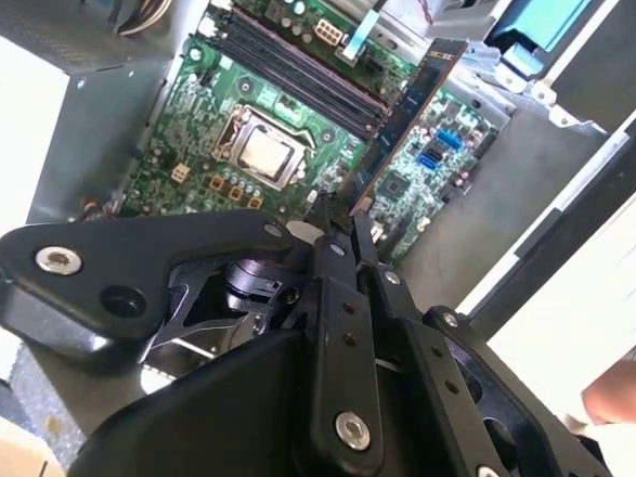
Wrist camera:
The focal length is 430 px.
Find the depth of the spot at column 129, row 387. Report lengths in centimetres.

6.7 cm

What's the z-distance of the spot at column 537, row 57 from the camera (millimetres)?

195 mm

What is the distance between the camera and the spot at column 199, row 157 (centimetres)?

36.5 cm

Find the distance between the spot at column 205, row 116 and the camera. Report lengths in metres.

0.350 m

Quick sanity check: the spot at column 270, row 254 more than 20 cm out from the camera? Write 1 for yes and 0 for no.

0

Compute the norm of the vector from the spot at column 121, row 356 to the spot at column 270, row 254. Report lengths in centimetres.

4.8 cm

